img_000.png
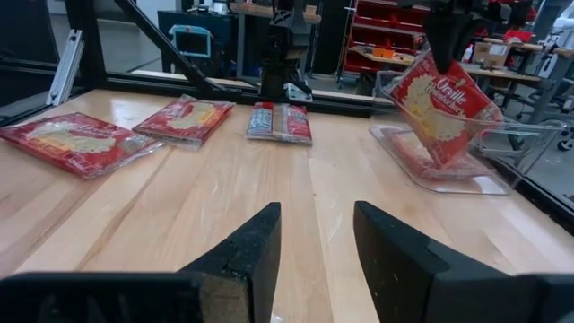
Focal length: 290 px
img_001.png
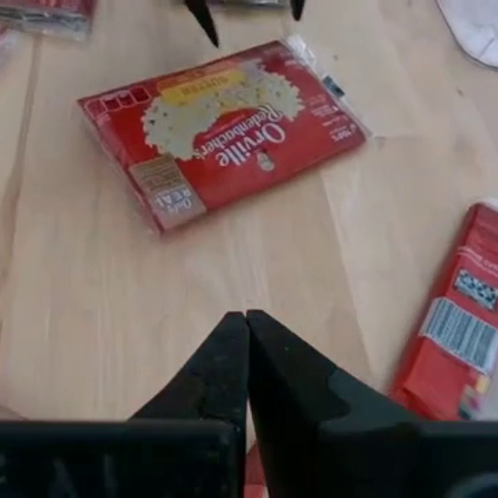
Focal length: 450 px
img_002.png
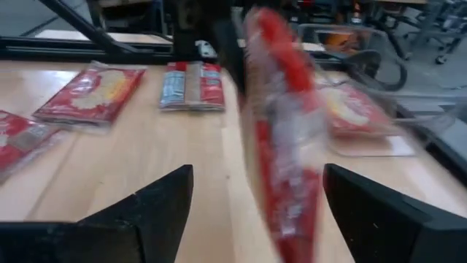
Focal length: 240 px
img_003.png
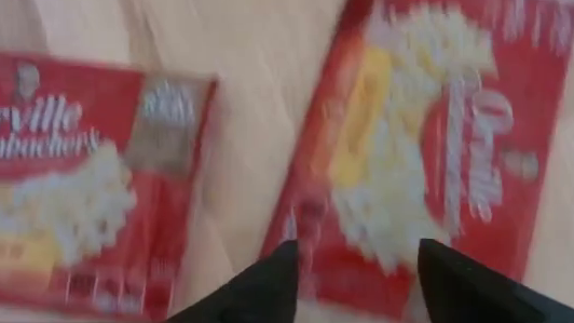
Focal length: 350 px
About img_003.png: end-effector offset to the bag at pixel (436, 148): Right: 1.4 inches, up: 0.9 inches and forward: 1.8 inches.
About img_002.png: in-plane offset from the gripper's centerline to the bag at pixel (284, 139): Right: 0.5 inches and up: 0.6 inches.
